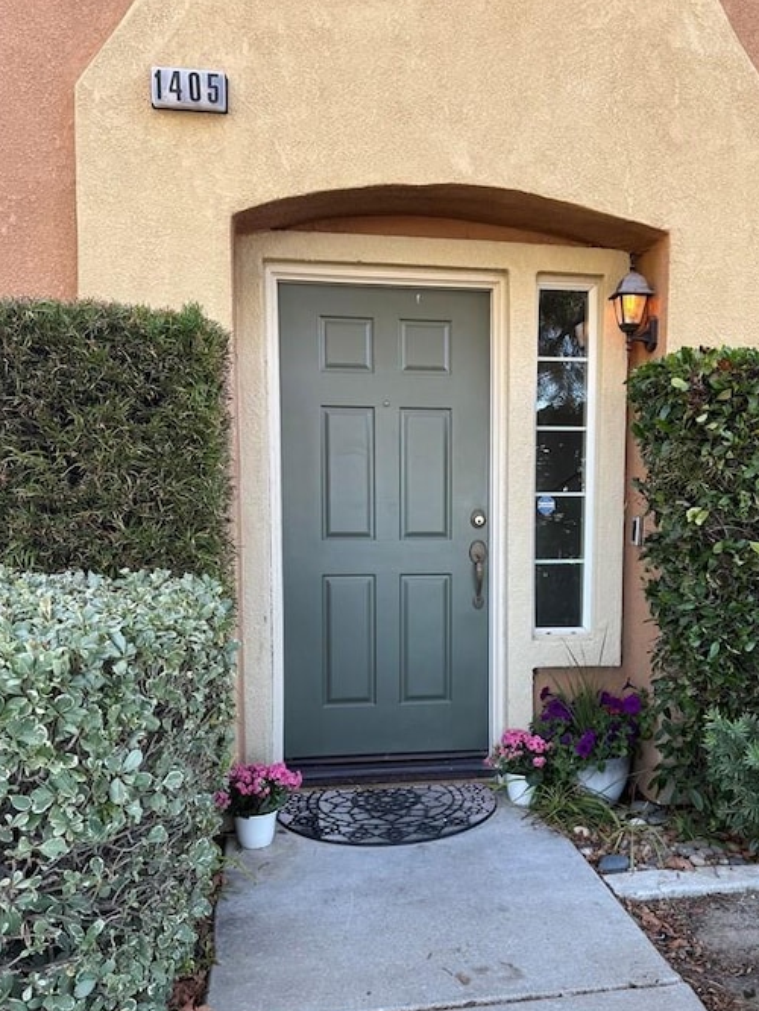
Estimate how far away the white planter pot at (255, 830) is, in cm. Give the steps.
Edge pixels: (234, 827), (276, 827)
Physical size ≈ 16.8 cm
Size in pixels = 276 - 234 = 42 px
Focal length ≈ 800 px
Depth = focal length × physical size / size in pixels = 800 × 16.8 / 42 = 320.0 cm
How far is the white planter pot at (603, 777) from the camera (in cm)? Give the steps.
Edge pixels: (577, 776), (629, 776)
Physical size ≈ 23.7 cm
Size in pixels = 629 - 577 = 52 px
Depth = focal length × physical size / size in pixels = 800 × 23.7 / 52 = 364.6 cm
